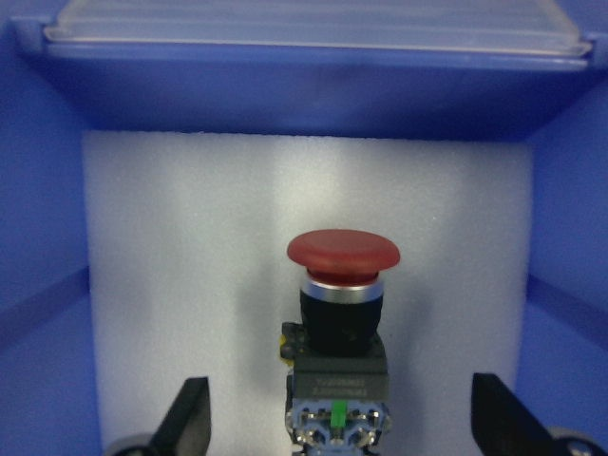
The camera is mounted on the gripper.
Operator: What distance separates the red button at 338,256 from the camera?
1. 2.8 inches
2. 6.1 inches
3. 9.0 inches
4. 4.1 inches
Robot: 2. 6.1 inches
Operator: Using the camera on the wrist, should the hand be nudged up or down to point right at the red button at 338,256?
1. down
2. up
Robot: 2. up
